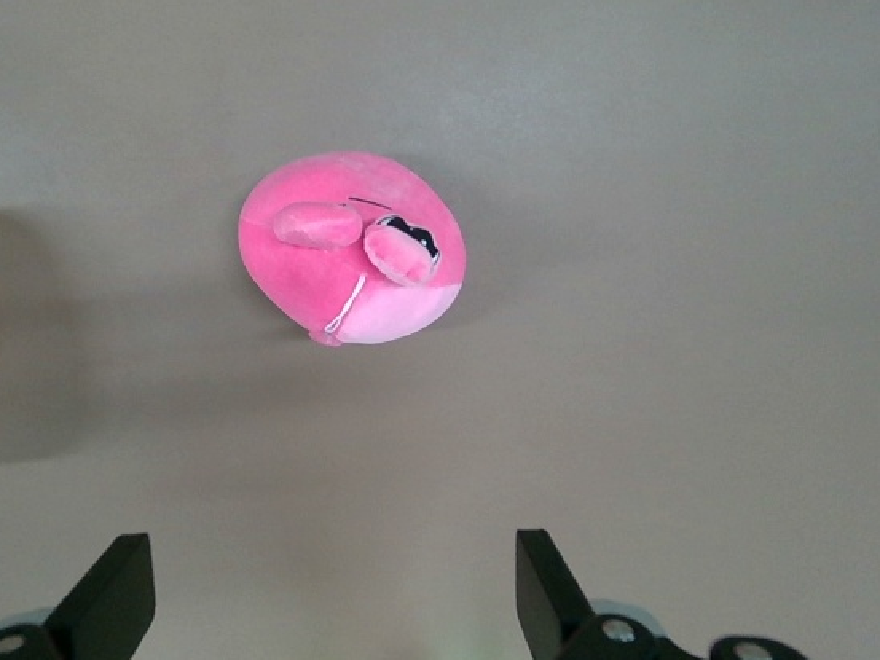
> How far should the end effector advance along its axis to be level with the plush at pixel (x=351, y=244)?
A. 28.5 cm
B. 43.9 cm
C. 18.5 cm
A. 28.5 cm
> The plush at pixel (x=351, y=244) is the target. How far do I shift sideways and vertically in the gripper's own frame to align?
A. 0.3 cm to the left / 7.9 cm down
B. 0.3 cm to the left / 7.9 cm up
B. 0.3 cm to the left / 7.9 cm up
